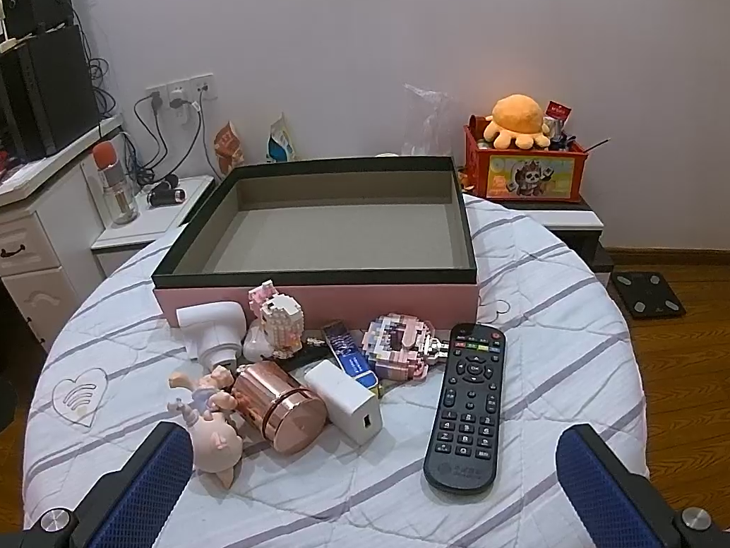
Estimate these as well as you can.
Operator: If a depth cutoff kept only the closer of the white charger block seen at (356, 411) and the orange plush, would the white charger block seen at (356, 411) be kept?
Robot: yes
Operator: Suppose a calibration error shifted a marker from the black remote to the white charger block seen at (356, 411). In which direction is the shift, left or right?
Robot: left
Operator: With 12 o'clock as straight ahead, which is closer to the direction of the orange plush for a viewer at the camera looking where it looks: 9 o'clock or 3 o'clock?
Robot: 3 o'clock
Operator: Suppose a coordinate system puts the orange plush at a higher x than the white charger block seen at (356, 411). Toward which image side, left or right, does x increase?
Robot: right
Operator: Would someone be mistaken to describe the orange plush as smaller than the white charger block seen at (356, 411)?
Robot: yes
